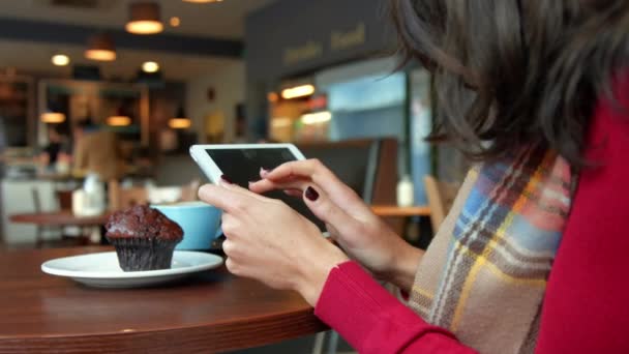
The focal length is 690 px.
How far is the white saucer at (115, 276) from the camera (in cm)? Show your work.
Edges: (41, 268), (221, 265)
Real span ~ 27.6 cm
Apparent span = sqrt((221 - 41)**2 + (268 - 265)**2) = 180 px
Distance from the camera = focal length * real span / apparent span = 690 * 27.6 / 180 = 105.8 cm
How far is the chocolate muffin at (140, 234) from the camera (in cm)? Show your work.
Edges: (105, 234), (183, 234)
Real span ~ 12.0 cm
Apparent span = 183 - 105 = 78 px
Distance from the camera = focal length * real span / apparent span = 690 * 12.0 / 78 = 106.2 cm
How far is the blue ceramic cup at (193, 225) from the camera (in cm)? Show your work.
Edges: (153, 208), (217, 208)
Real span ~ 11.9 cm
Apparent span = 217 - 153 = 64 px
Distance from the camera = focal length * real span / apparent span = 690 * 11.9 / 64 = 128.3 cm
